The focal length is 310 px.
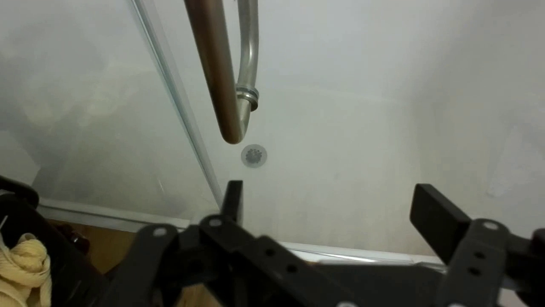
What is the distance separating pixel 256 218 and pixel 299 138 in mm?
386

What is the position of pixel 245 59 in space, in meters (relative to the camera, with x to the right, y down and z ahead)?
(-0.028, -0.098, 0.319)

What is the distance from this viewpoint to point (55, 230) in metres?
0.691

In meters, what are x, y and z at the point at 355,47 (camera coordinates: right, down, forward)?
(0.298, -0.386, 1.121)

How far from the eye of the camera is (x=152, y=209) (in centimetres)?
119.1

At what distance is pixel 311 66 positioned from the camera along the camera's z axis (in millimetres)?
1234

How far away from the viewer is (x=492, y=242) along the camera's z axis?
10.2 cm

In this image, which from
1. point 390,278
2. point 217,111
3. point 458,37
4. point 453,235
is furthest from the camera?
point 458,37

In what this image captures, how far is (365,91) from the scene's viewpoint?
132.6 centimetres

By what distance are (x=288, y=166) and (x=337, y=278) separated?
3.882ft

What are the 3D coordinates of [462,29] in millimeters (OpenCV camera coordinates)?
(610, -404, 1007)

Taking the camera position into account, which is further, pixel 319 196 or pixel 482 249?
pixel 319 196

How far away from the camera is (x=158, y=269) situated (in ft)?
0.298

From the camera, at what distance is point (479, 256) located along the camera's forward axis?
9.1cm

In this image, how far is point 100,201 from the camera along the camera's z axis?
1169mm

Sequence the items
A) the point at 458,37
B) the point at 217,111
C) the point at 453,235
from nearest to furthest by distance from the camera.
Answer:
the point at 453,235 → the point at 217,111 → the point at 458,37

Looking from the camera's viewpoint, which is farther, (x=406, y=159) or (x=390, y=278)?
(x=406, y=159)

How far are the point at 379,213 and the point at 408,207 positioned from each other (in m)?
0.118

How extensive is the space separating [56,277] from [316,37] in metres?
1.013

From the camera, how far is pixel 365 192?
1224 mm

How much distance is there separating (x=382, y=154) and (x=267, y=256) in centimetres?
129.0

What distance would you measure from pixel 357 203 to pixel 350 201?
0.093 feet

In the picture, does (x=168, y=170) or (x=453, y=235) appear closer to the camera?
(x=453, y=235)
